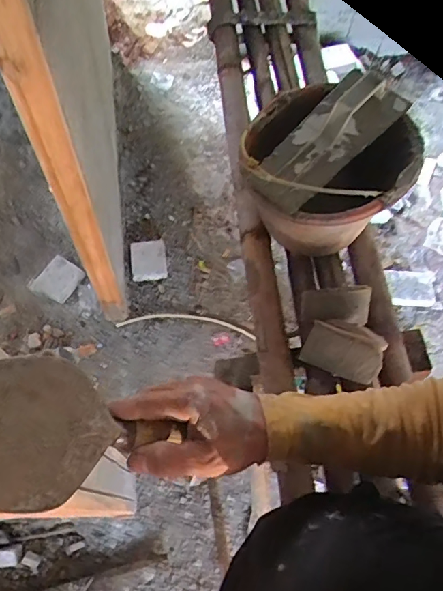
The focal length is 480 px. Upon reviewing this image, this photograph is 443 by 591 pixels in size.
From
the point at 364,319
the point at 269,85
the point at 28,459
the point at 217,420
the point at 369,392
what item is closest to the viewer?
the point at 28,459

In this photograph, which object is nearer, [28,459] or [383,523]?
[28,459]

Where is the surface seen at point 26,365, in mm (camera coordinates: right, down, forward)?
(-123, 44, 300)

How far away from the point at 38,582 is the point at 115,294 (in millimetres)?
1296

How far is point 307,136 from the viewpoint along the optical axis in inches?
28.86

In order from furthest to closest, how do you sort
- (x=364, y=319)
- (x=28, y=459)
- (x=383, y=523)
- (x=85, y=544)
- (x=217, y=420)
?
(x=85, y=544) → (x=364, y=319) → (x=383, y=523) → (x=217, y=420) → (x=28, y=459)

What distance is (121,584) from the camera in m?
2.018

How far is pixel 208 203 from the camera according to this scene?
283.2 centimetres

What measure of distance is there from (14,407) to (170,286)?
231.4cm

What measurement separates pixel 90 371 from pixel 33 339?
35.0 centimetres

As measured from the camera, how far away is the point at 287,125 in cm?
78.8

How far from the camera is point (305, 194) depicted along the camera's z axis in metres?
0.657

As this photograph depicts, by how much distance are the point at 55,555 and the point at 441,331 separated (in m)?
2.217

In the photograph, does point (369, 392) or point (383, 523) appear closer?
point (383, 523)

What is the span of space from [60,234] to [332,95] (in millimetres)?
2160

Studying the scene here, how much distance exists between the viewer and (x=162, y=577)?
6.827 ft

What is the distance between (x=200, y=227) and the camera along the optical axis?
2.752 metres

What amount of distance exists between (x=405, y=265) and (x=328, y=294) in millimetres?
2113

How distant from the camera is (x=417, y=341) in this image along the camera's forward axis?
2.794 ft

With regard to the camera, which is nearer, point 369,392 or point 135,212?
point 369,392

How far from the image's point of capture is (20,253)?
2663 millimetres

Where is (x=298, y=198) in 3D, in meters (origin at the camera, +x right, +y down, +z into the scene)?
(0.110, -0.138, 0.674)

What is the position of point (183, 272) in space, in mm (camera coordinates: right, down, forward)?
(-208, -125, 2613)
